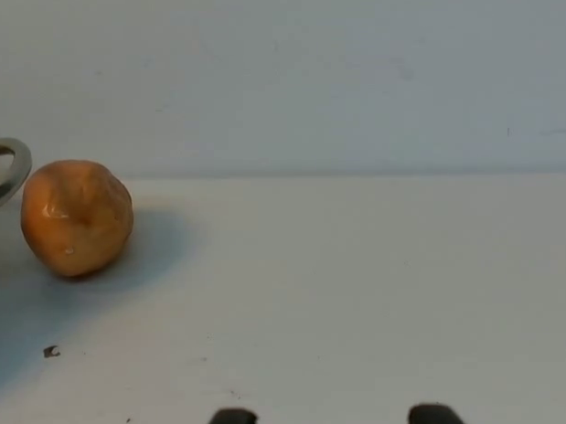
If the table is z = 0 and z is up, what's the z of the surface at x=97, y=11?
about 12.1cm
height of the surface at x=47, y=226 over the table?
about 4.4cm
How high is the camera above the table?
about 25.6cm
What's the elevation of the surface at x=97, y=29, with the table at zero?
about 10.9cm
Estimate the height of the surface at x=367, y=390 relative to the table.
about 0.0cm
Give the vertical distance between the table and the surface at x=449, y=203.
about 0.0cm
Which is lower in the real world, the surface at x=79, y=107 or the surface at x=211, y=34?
the surface at x=79, y=107
